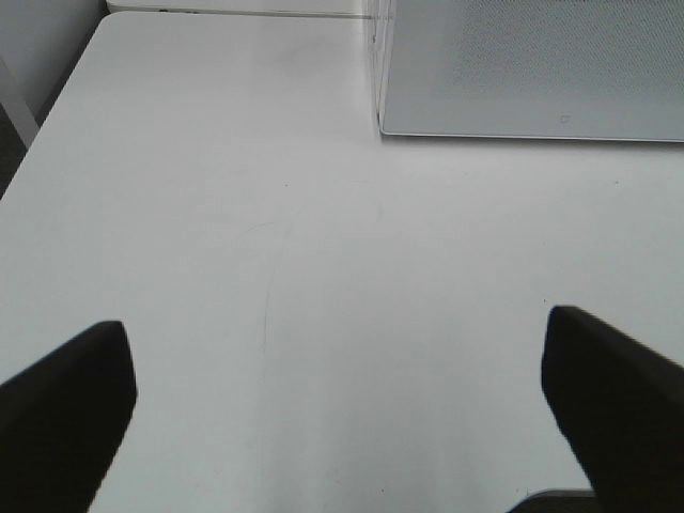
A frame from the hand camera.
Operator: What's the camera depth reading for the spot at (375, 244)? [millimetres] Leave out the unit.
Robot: 451
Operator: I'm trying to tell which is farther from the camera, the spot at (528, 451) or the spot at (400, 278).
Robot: spot at (400, 278)
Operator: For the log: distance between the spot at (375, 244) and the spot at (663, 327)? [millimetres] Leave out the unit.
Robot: 228
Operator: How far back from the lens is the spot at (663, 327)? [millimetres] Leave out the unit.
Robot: 404
